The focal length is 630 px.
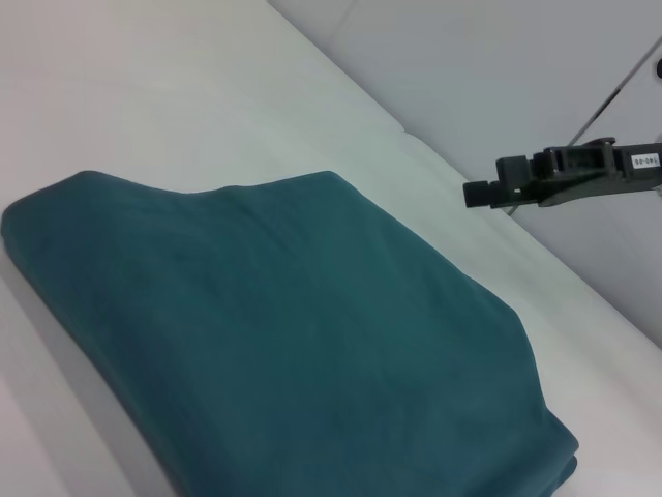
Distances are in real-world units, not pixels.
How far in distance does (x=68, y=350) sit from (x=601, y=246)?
0.720 meters

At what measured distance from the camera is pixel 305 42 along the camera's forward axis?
3.151ft

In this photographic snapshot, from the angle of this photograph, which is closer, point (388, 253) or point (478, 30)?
point (388, 253)

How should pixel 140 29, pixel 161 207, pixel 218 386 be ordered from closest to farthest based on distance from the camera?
pixel 218 386 → pixel 161 207 → pixel 140 29

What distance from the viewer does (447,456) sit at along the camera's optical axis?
29.3 centimetres

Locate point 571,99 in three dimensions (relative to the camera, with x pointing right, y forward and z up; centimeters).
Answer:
(31.5, 81.1, 19.5)

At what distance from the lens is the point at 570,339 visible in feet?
2.001

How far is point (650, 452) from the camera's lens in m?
0.507

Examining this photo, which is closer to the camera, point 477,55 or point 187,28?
point 187,28

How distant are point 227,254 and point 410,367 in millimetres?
108

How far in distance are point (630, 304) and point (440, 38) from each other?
1.434 feet

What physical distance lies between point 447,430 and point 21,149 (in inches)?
10.40

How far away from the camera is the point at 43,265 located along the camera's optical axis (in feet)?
0.843

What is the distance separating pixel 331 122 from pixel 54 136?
394 mm

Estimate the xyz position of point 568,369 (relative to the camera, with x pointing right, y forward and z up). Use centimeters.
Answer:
(21.0, 54.6, -10.0)

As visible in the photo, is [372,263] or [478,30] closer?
[372,263]

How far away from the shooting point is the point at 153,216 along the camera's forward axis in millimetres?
282

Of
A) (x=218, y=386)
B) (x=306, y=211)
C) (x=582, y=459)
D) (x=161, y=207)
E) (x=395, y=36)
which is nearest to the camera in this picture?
(x=218, y=386)

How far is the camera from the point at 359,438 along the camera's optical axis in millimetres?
262

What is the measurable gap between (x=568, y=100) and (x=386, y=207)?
361mm

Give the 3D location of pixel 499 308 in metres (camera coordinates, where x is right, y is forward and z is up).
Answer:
(0.113, 0.408, -0.036)

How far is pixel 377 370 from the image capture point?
0.300 meters

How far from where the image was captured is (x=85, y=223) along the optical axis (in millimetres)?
263
